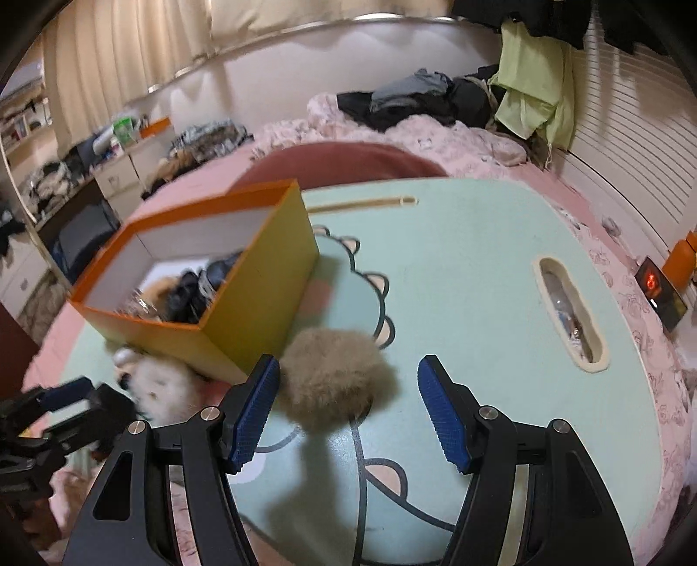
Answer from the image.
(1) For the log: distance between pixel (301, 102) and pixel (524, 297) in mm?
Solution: Approx. 1386 millimetres
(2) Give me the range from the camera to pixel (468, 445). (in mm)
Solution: Approx. 62 millimetres
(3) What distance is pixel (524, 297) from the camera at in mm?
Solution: Approx. 155 millimetres
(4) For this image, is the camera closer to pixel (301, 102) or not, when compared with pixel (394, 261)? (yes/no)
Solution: No
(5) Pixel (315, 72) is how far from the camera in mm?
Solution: Approx. 970 millimetres
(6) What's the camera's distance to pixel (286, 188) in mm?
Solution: Approx. 181 millimetres
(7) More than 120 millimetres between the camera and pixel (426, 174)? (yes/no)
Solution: Yes
